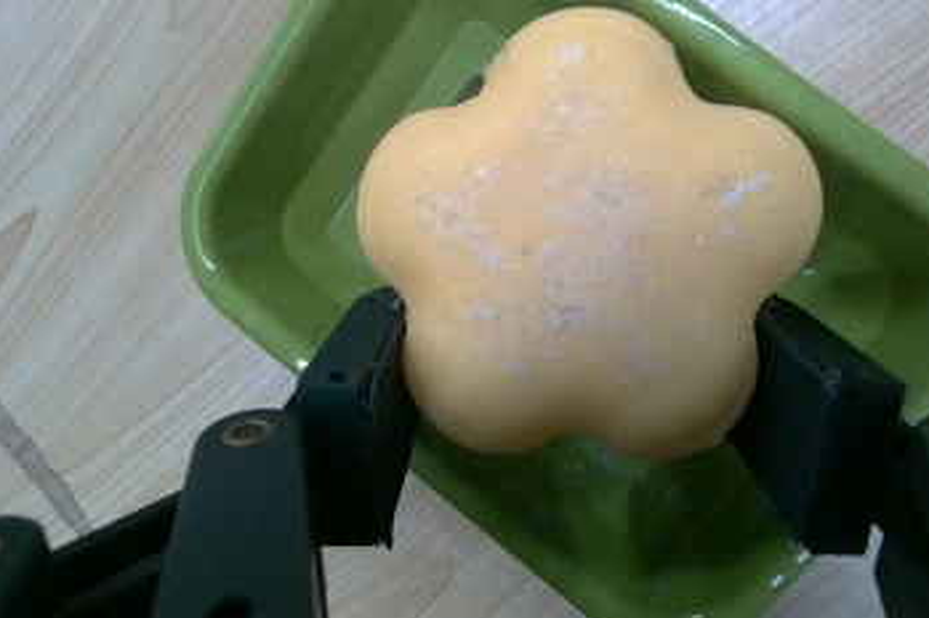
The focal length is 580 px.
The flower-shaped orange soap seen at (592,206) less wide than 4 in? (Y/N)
Y

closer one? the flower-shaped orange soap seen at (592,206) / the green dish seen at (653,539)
The flower-shaped orange soap is the nearer one.

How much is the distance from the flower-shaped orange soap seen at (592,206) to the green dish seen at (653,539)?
roughly 0.081 m

